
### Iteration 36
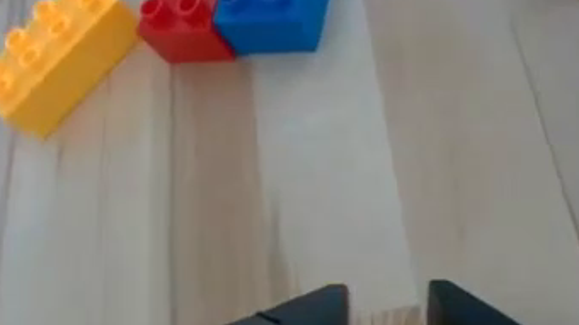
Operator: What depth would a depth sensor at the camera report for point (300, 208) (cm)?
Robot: 17.0
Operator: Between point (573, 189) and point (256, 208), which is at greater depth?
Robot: point (256, 208)
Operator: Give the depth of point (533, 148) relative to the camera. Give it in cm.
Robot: 14.7
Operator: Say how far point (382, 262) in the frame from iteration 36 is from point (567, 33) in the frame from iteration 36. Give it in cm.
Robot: 8.6

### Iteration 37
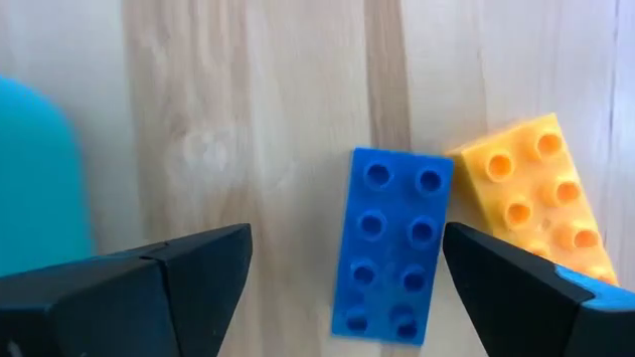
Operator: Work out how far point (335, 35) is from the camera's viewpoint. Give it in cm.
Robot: 12.0
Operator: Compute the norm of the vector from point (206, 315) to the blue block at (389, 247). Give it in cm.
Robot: 5.5
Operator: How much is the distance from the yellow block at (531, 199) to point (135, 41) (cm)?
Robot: 14.8
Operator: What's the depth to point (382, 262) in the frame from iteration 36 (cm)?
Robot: 15.1
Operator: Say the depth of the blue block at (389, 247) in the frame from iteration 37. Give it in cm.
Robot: 10.0
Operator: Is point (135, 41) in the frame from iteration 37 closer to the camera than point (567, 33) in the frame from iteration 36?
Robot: Yep
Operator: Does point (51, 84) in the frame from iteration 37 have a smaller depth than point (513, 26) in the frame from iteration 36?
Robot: Yep
